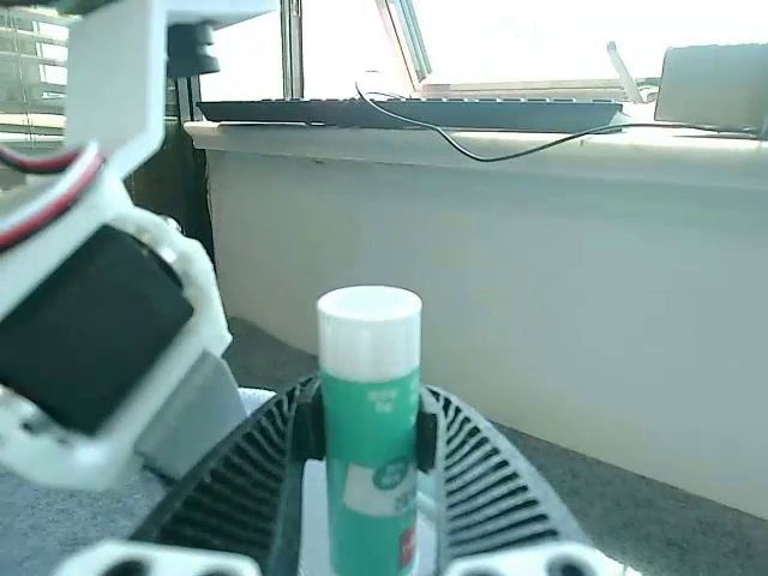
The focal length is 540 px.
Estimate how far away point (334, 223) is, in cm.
59.5
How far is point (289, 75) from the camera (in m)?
0.792
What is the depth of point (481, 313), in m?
0.507
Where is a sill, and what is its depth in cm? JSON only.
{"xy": [654, 156], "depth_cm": 36.1}
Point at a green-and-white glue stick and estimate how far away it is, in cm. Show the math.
Location: (369, 323)
Opposite edges: (325, 430), (414, 430)
Size in the image = 414 − 325 = 89 px
Physical size ≈ 1.9 cm
Depth = focal length × physical size ÷ size in the image = 540 × 1.9 ÷ 89 = 11.5 cm
